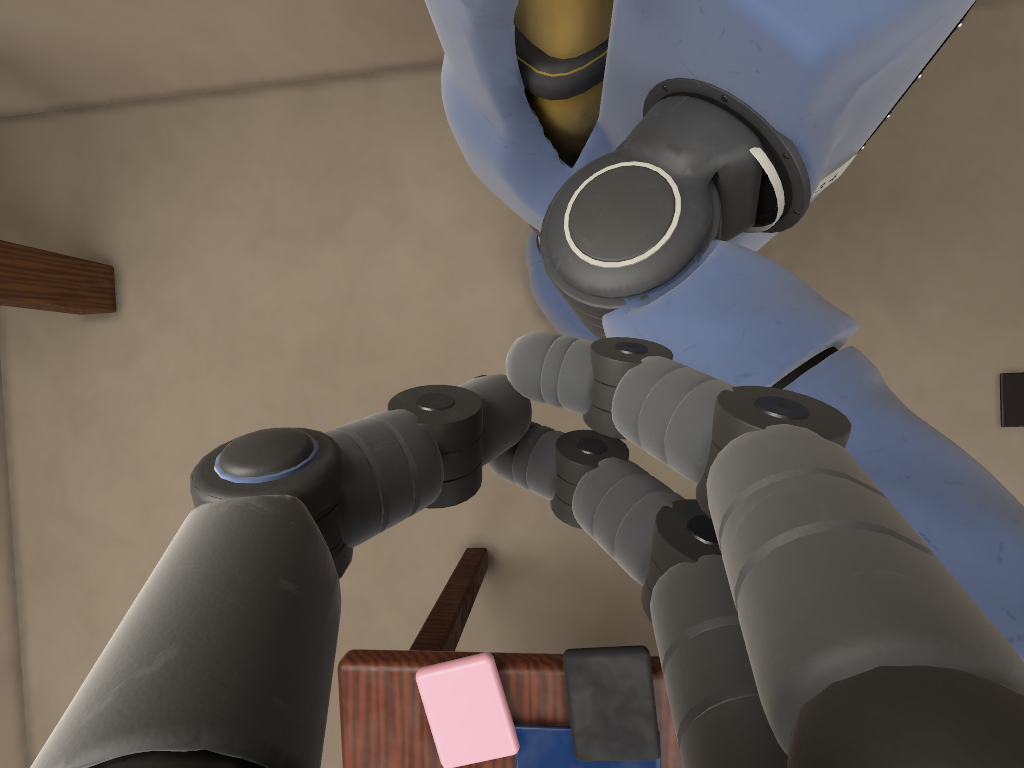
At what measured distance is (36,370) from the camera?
1.673 meters

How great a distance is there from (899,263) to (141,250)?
92.72 inches

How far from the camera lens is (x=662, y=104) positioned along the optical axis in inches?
14.35

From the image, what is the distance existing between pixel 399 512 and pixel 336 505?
0.050 ft

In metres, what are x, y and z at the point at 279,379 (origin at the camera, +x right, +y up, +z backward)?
(-0.761, 0.015, -1.572)

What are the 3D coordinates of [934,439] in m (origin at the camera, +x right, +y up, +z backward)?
(0.236, -0.031, -0.268)

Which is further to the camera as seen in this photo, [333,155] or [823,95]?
[333,155]

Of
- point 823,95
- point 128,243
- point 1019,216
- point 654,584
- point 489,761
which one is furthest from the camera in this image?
point 128,243

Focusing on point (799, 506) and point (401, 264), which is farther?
point (401, 264)

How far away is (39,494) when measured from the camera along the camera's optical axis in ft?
5.529

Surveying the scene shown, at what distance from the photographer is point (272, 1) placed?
121.2cm

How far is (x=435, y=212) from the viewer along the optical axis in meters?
1.498

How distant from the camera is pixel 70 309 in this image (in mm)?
1522

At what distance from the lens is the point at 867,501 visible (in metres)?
0.064

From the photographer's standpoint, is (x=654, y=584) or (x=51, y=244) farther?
(x=51, y=244)

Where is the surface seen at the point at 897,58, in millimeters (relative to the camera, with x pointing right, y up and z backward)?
(239, 201, -297)

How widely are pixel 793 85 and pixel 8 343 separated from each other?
238.5 cm

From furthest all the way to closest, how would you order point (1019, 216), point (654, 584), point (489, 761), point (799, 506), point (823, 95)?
point (1019, 216)
point (489, 761)
point (823, 95)
point (654, 584)
point (799, 506)

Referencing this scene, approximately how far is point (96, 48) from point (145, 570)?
5.291 ft

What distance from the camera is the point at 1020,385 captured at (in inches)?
51.91

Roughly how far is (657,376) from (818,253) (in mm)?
1566

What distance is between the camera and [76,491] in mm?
1668

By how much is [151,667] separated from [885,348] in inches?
67.51
